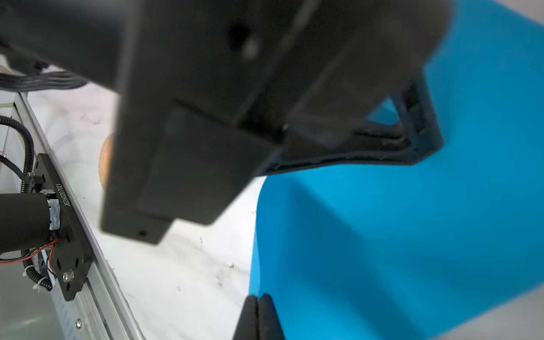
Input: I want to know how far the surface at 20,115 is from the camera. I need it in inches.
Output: The surface at 20,115 sits about 16.5in away.
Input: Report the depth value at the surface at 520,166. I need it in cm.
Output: Looks like 9.5cm.
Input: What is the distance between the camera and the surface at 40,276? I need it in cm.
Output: 32.6cm.
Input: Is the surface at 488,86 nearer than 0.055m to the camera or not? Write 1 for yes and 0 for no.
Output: 0
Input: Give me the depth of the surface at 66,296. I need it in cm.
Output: That's 26.4cm.
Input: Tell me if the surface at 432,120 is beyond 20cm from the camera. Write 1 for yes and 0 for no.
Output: 0
